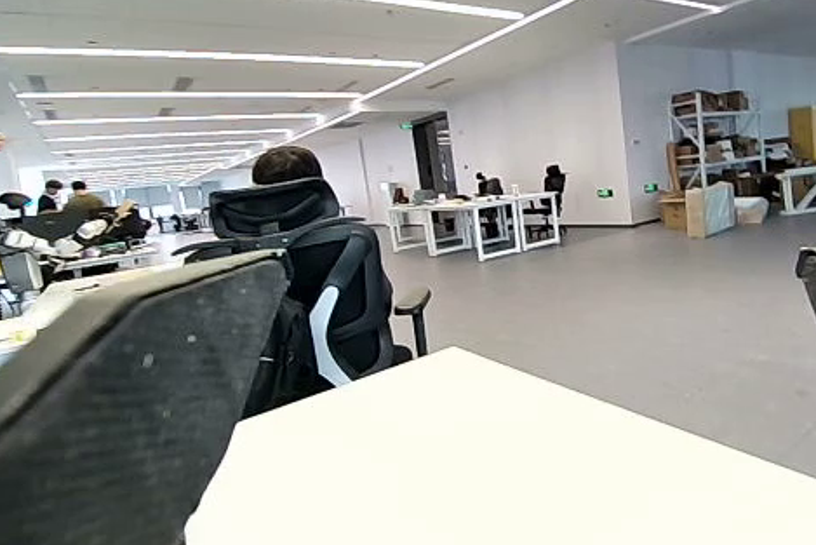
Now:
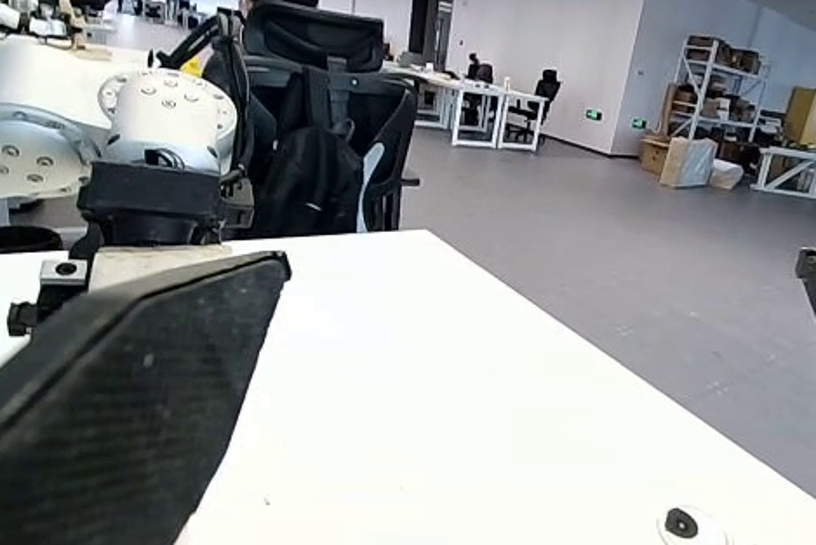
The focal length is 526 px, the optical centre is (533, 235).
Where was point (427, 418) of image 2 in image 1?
[476, 531]
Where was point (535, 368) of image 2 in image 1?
[578, 451]
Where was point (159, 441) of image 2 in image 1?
on the gripper
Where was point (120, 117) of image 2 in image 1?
hidden
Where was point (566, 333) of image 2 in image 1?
[605, 408]
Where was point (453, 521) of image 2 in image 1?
out of view
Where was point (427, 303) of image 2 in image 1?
[463, 415]
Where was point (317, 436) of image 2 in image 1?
out of view
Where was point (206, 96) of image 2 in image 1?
hidden
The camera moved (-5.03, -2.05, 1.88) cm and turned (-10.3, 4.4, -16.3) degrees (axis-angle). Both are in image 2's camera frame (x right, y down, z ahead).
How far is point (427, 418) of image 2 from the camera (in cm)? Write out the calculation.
Match in image 1: (476, 531)
Lens distortion: small
Corrected for the turn = (476, 531) rotated by (10.3, -4.4, 16.3) degrees = (377, 391)
Parallax in x = 377 − 427 = -50 px
Pixels from centre = 377 − 533 = -156 px
Depth = (focal length × move right − pixels from centre × move ahead) ÷ parallax = (526 × (-5.03) − (-156) × 1.88) ÷ (-50) = (-2645.78 − (-293.28)) ÷ (-50) = -2352.5 ÷ (-50) = 47.0 cm
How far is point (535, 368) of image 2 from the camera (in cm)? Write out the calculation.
Match in image 1: (578, 451)
Lens distortion: small
Corrected for the turn = (578, 451) rotated by (10.3, -4.4, 16.3) degrees = (491, 346)
Parallax in x = 491 − 535 = -44 px
Pixels from centre = 491 − 533 = -42 px
Depth = (focal length × move right − pixels from centre × move ahead) ÷ parallax = (526 × (-5.03) − (-42) × 1.88) ÷ (-44) = (-2645.78 − (-78.96)) ÷ (-44) = -2566.82 ÷ (-44) = 58.3 cm
